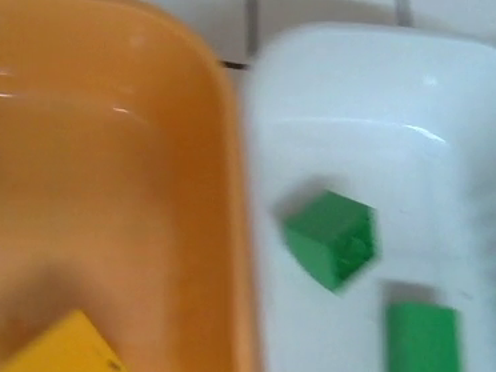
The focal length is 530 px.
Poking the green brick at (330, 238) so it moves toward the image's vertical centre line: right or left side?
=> right
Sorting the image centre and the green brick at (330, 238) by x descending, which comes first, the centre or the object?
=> the object
